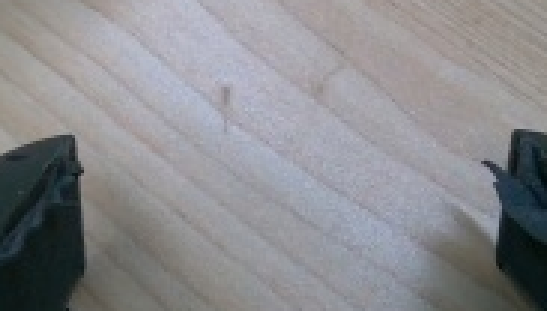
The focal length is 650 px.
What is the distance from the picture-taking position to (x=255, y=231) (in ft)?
0.355

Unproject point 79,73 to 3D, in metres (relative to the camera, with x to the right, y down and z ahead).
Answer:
(-0.037, -0.016, 0.121)

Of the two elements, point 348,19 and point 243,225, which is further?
point 348,19

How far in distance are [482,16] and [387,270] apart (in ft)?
0.192

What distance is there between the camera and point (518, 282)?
0.322 ft

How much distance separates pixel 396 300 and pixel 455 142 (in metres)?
0.032

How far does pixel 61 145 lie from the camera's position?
0.289 ft

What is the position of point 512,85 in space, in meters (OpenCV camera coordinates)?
(0.045, -0.013, 0.125)

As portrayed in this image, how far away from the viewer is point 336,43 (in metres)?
0.127

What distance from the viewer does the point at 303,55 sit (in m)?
0.125

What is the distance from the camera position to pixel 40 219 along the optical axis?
0.247ft

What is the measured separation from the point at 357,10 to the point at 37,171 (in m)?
0.076

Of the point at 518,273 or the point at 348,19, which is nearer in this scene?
the point at 518,273

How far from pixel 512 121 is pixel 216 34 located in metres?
0.058

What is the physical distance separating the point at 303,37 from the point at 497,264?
0.055 meters

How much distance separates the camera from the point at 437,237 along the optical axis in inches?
4.31

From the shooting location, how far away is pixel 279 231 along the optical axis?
0.108m

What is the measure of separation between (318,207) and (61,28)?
62 mm

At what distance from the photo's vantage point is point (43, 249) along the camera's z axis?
3.02 inches

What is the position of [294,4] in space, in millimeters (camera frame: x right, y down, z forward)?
(4, -31, 131)
